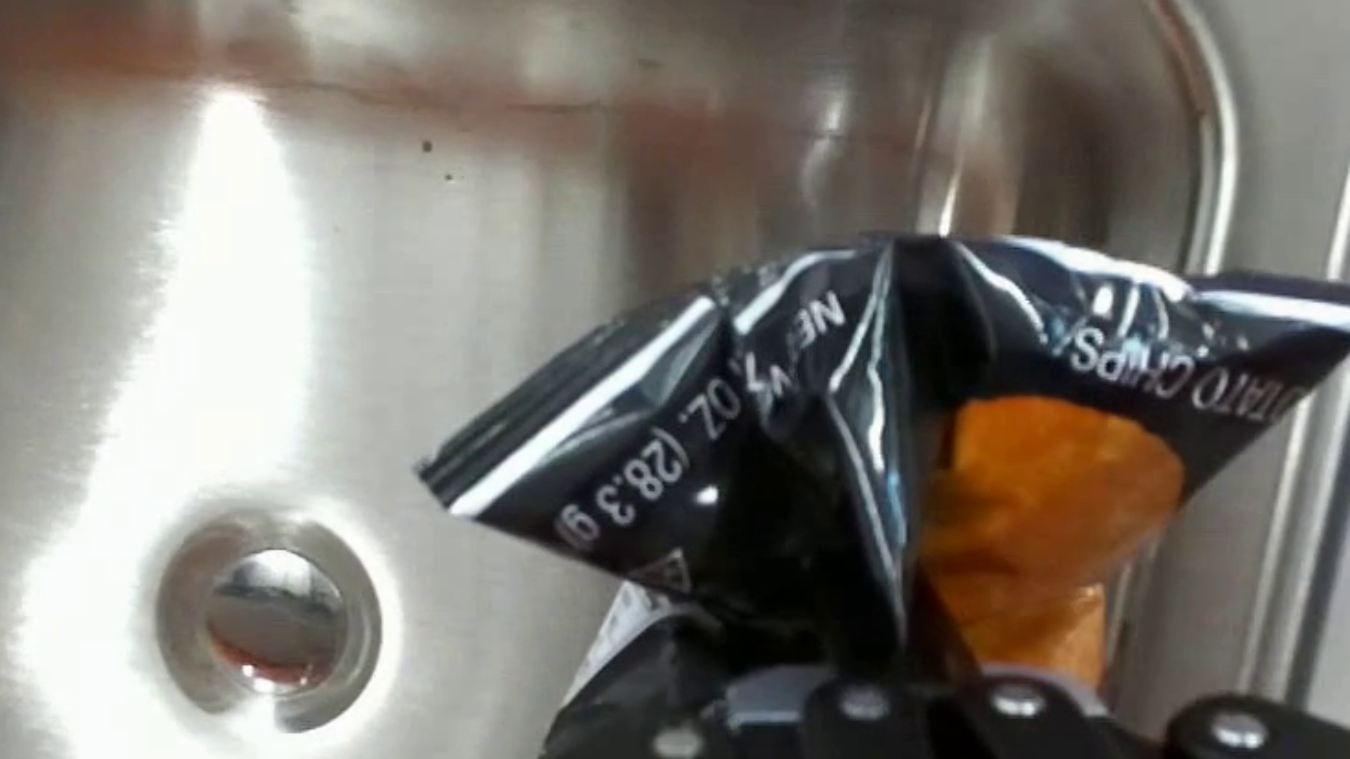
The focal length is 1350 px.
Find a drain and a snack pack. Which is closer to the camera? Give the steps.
Drain: at (270, 611), depth: about 37.3 cm
Snack pack: at (890, 406), depth: about 14.1 cm
Compare the depths: 14.1 < 37.3
Closer: snack pack
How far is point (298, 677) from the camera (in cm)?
37.4
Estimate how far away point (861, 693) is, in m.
0.130
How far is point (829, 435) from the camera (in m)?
0.142
